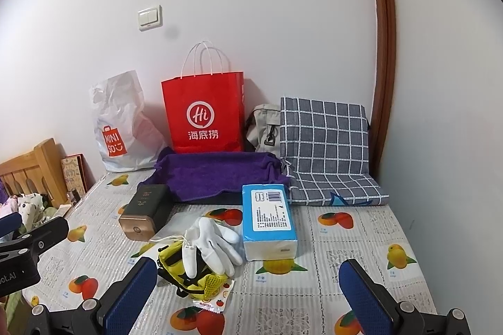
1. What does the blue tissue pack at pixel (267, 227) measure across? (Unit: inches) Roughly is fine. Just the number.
3
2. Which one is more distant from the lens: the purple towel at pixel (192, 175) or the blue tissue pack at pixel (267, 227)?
purple towel
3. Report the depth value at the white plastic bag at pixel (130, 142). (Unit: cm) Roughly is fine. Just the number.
55
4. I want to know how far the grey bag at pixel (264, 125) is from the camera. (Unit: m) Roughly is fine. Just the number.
0.62
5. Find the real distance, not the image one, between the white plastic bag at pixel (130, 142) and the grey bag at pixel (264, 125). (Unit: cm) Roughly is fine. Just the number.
40
